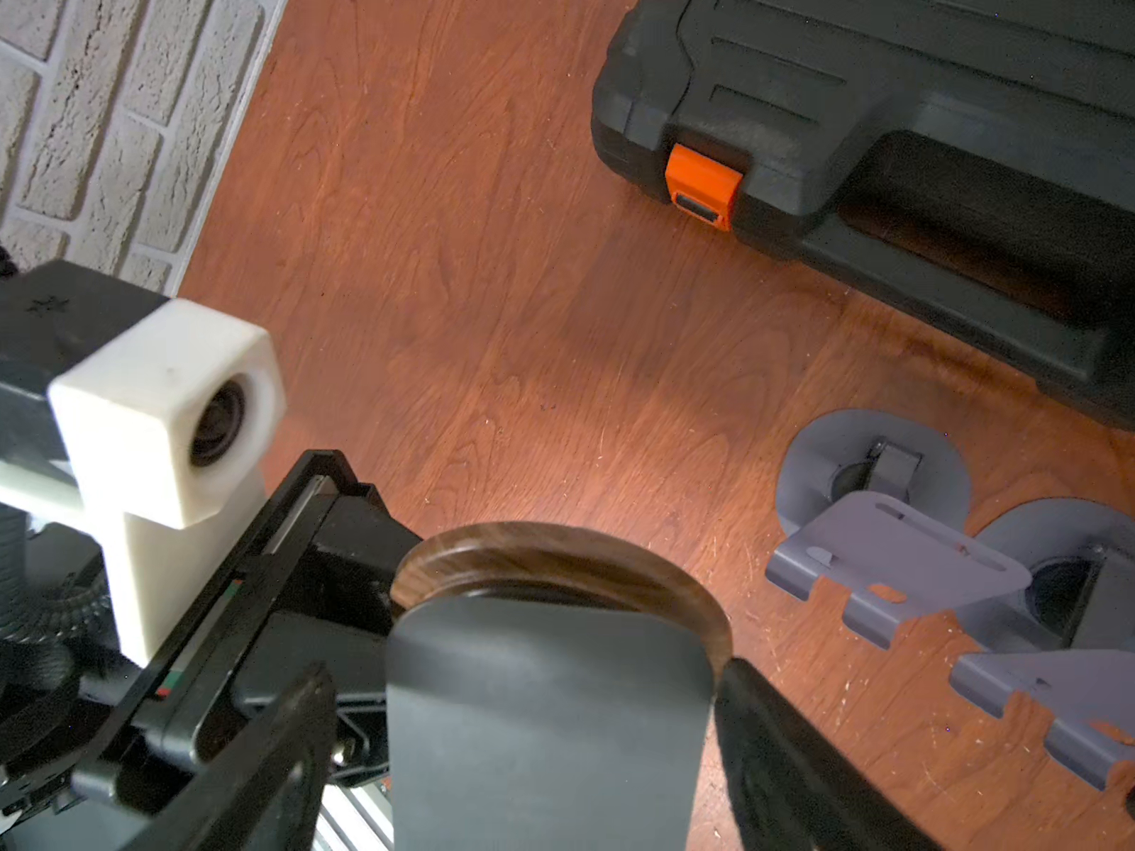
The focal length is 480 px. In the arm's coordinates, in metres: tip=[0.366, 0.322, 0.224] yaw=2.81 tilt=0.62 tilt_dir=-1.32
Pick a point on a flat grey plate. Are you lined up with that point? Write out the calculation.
Flat grey plate: at (545, 730)
Going straight down, the gripper lands at: (532, 690)
Error right in the image: about 0.004 m
Error up in the image: about -0.004 m
Image right, in the arm's axes = (cos(yaw), sin(yaw)) = (cos(2.81), sin(2.81)) = (-0.946, 0.326)
Image up, in the arm's axes = (-sin(yaw), cos(yaw)) = (-0.326, -0.946)
Move = error right * image right + error up * image up = 0.004 * (-0.946, 0.326) + (-0.004) * (-0.326, -0.946) = (-0.002, 0.005) m
Goal = tip + move = (0.366, 0.322) + (-0.002, 0.005) = (0.364, 0.327) m
Distance to move = sqrt((-0.002)^2 + 0.005^2) = 0.005 m
Lined up (within 0.02 m)? 0.005 < 0.02, so yes
